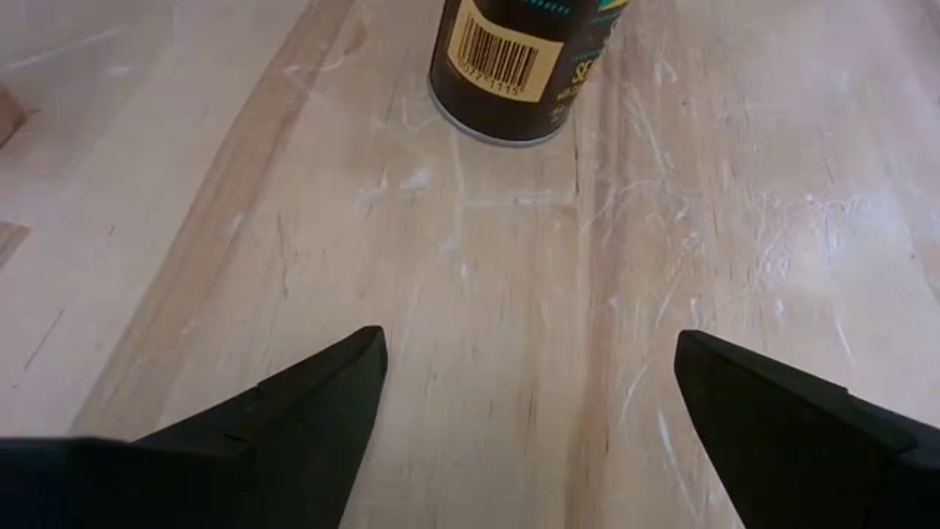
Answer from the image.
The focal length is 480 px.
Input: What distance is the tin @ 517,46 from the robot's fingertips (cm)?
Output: 7.8 cm
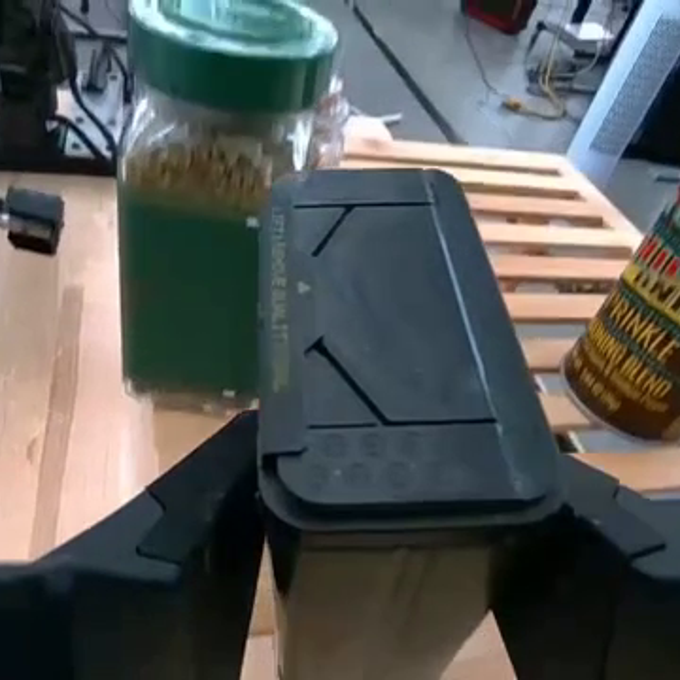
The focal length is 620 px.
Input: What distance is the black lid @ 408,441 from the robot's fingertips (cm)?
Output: 3.8 cm
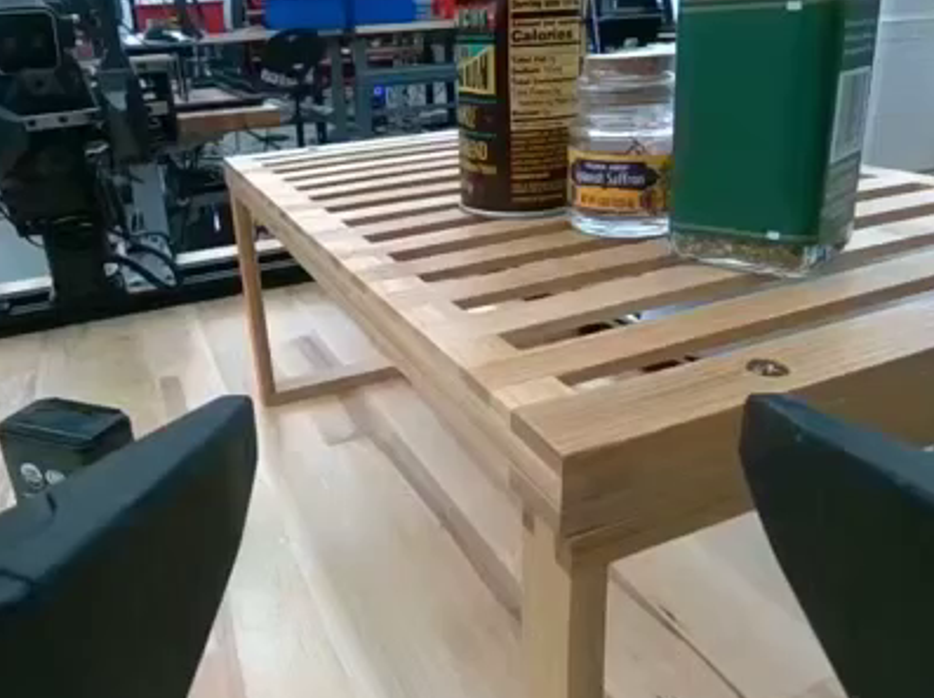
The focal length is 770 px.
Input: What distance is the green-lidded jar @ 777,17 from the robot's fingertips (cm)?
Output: 14.4 cm
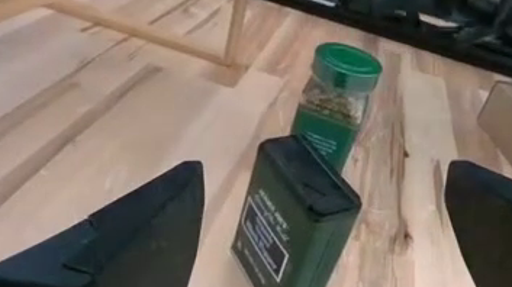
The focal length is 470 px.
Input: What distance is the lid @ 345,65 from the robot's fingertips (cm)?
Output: 19.7 cm
